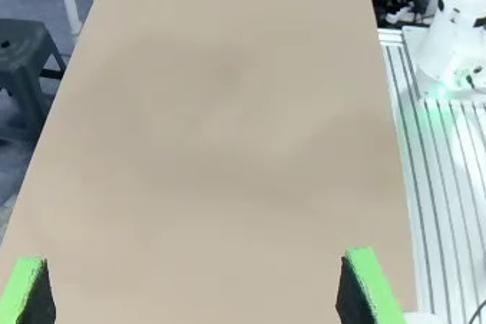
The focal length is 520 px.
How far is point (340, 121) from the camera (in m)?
0.851
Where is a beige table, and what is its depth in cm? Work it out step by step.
Location: (211, 131)
Opposite edges: (14, 209), (404, 198)
Span in pixels = sqrt((404 - 14)^2 + (209 - 198)^2) = 390 px
Actual span: about 59.7 cm
Depth = focal length * actual span / span in pixels = 520 * 59.7 / 390 = 79.6 cm
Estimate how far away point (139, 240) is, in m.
0.721
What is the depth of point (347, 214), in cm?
73.6
